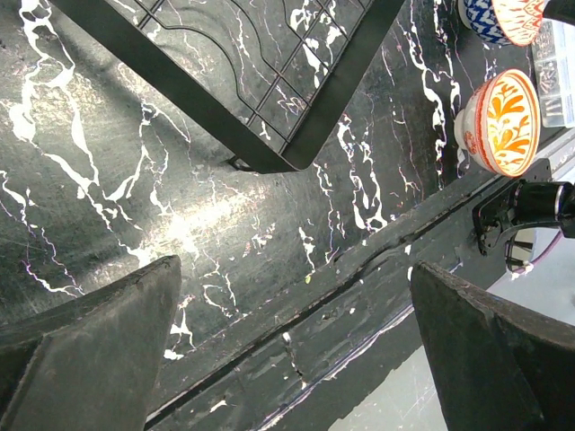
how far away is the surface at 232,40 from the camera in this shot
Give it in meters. ~0.294 m.
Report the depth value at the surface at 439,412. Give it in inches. ~18.7 in.
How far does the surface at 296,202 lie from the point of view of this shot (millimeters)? ~335 mm.
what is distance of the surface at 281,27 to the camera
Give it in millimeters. ~316 mm.
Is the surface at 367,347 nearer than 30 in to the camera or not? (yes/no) Yes.
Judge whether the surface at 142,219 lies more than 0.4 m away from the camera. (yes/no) No.
